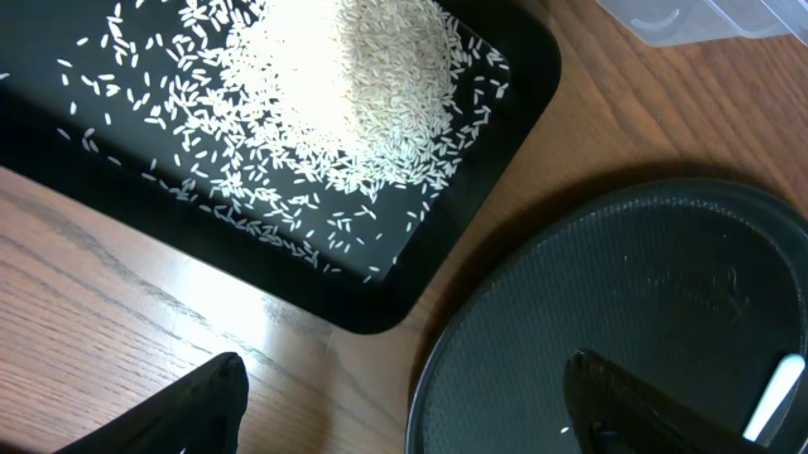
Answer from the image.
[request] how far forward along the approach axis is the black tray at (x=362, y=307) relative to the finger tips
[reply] ~13.2 centimetres
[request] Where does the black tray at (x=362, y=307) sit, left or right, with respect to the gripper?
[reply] Left
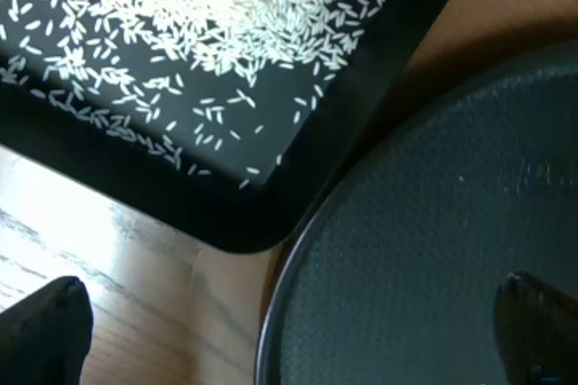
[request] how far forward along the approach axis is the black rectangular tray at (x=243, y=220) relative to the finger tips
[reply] ~13.1 centimetres
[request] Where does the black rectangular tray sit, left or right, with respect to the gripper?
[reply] Left
